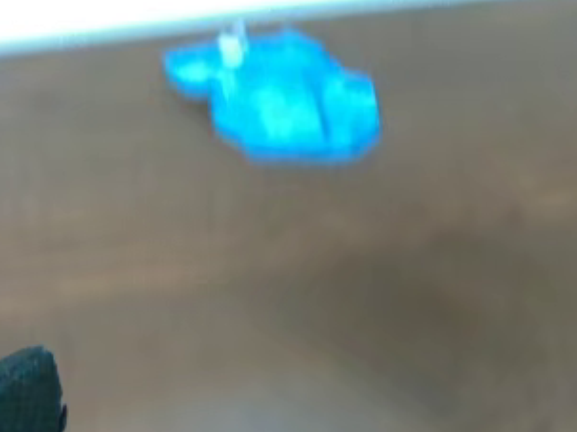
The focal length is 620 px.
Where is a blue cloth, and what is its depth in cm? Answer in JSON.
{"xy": [294, 105], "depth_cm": 55.7}
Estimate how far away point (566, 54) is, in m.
0.689
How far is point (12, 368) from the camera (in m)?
0.084
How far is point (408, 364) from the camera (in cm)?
43.9
